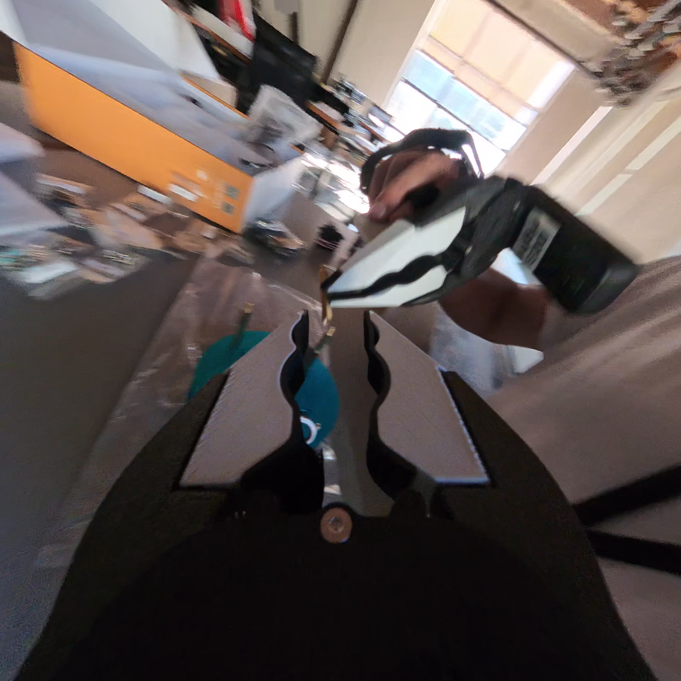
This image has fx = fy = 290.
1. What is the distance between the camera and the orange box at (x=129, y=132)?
14.5 inches.
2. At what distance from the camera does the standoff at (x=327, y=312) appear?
7.2 inches.
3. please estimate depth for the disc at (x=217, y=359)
8.9 inches.
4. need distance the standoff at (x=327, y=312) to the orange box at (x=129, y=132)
16.0 inches.
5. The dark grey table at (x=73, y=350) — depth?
8.6 inches.
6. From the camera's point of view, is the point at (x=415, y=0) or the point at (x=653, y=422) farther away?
The point at (x=415, y=0).
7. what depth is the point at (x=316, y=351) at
9.8 inches.
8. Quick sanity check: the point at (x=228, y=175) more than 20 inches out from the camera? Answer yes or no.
No.
